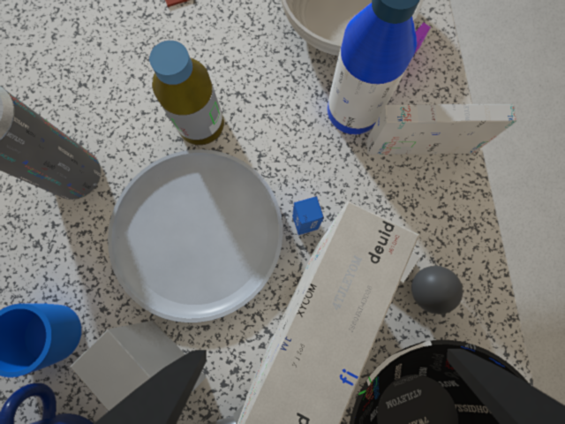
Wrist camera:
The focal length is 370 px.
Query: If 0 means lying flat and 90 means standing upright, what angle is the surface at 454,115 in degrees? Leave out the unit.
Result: 0
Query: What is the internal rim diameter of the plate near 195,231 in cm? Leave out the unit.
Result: 15.9
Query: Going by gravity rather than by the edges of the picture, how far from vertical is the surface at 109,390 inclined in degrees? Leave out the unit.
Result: 90
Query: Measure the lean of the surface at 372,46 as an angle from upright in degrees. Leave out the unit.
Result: 25
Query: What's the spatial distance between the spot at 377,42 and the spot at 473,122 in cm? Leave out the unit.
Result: 11.4
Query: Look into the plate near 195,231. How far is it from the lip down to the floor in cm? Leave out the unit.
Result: 1.0
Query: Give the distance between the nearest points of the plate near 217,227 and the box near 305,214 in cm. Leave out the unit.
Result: 1.1
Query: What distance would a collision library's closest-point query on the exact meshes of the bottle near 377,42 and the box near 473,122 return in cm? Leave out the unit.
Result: 0.8
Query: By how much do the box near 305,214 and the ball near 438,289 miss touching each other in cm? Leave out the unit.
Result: 9.7
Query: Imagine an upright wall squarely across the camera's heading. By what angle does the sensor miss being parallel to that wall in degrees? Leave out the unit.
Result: 78
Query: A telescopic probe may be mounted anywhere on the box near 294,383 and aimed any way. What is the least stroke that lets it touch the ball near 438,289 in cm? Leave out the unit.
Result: 5.5
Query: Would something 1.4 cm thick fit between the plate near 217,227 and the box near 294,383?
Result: yes
